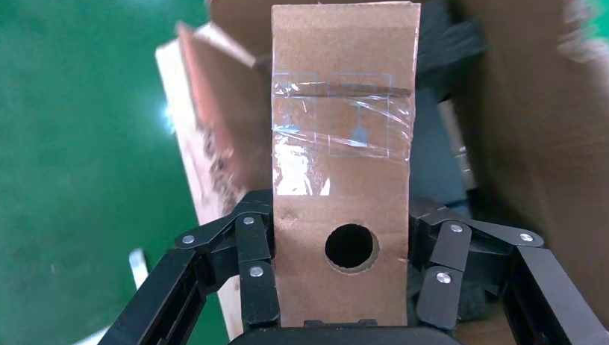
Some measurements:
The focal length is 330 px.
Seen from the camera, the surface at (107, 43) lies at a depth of 21.4 in.
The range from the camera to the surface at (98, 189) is 21.8 in.
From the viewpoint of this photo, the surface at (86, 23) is 21.8 in away.
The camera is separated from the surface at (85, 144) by 22.1 in.
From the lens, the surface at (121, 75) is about 21.2 in away.
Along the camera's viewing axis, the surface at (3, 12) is 23.7 in out.
